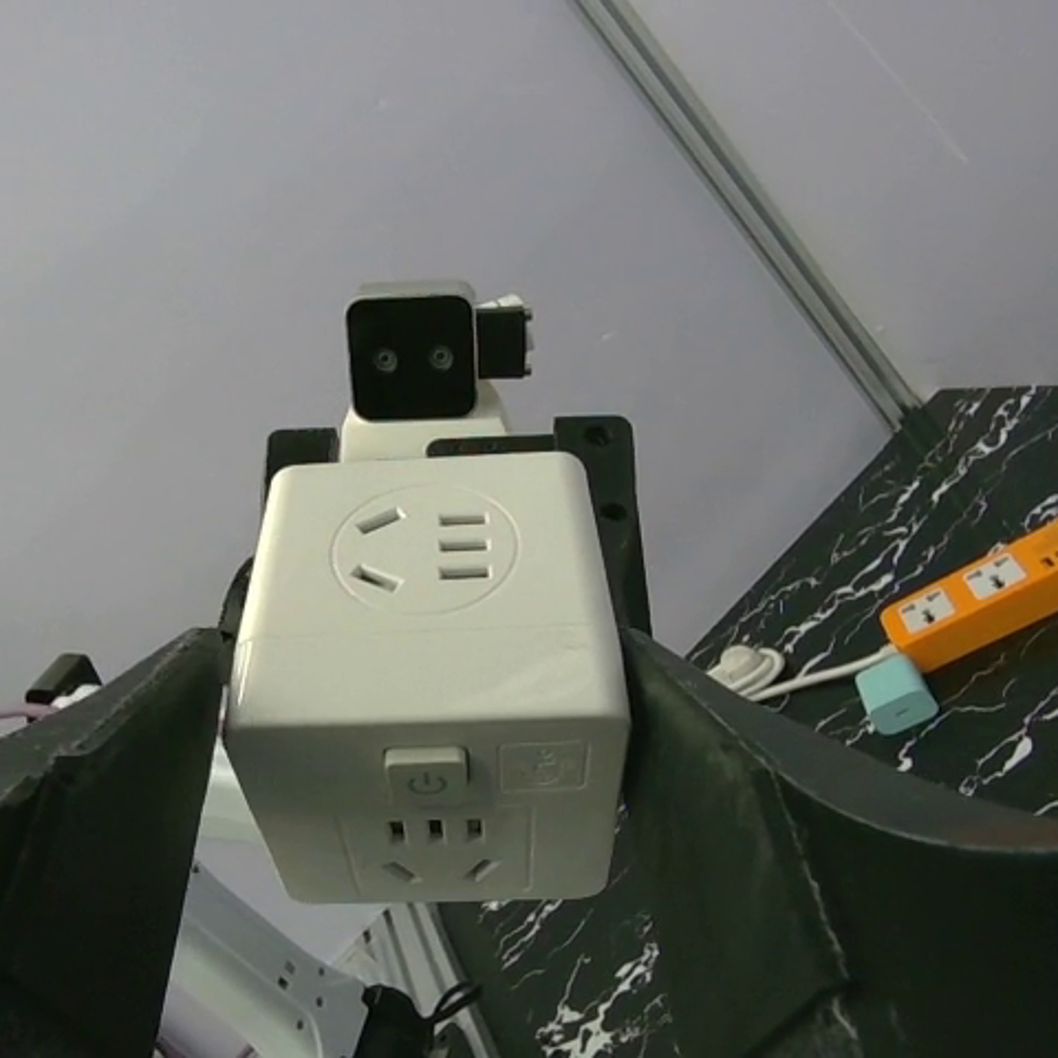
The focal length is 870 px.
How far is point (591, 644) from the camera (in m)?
0.12
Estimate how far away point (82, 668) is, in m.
0.47
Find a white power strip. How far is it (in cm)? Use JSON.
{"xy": [428, 710], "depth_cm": 11.9}
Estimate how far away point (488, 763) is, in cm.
12.5
